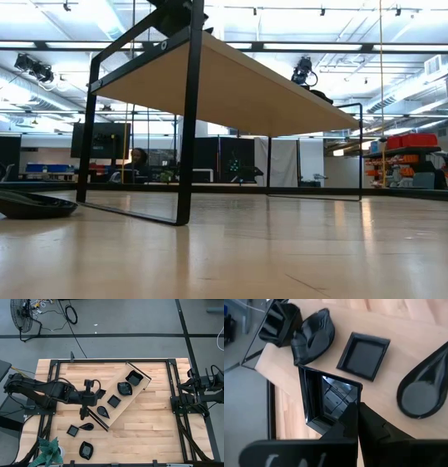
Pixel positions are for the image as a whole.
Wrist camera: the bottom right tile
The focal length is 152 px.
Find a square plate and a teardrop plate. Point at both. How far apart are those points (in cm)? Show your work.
Square plate: pixel (329, 401), depth ≈ 13.2 cm
Teardrop plate: pixel (425, 380), depth ≈ 17.1 cm
Gap in the image plane ≈ 10.8 cm
Depth gap = 17.1 − 13.2 = 3.9 cm
Distance = √(gap in the image plane² + depth gap²) = √(10.8² + 3.9²) = 11.5 cm
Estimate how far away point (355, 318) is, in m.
0.26
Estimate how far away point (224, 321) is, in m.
2.65
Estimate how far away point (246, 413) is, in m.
2.10
